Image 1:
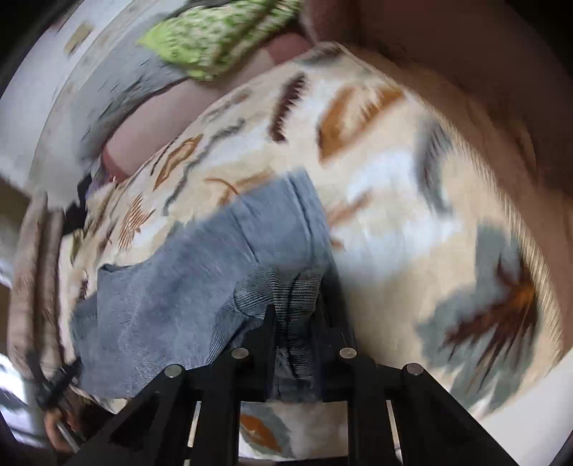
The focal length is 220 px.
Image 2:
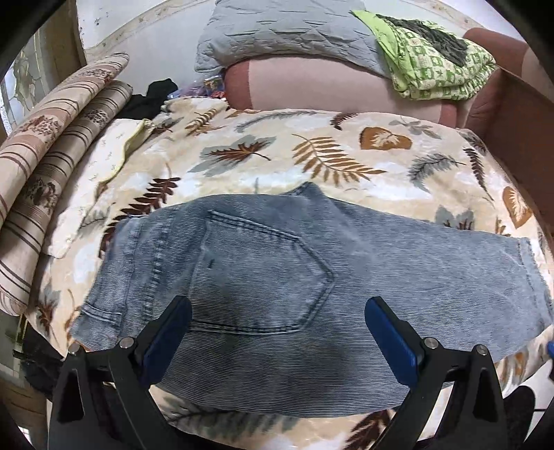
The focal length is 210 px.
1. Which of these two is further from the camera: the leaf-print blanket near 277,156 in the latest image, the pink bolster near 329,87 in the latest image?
The pink bolster lies farther out.
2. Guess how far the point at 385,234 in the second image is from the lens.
The point at 385,234 in the second image sits about 8.4 inches away.
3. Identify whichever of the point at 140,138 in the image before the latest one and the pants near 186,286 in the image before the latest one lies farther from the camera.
The point at 140,138 in the image before the latest one.
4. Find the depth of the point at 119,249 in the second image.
The point at 119,249 in the second image sits about 7.3 inches away.
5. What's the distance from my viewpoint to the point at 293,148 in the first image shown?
Looks like 9.5 inches.
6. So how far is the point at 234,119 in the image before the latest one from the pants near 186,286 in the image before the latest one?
Approximately 12.5 inches.
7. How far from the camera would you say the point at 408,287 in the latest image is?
6.7 inches.
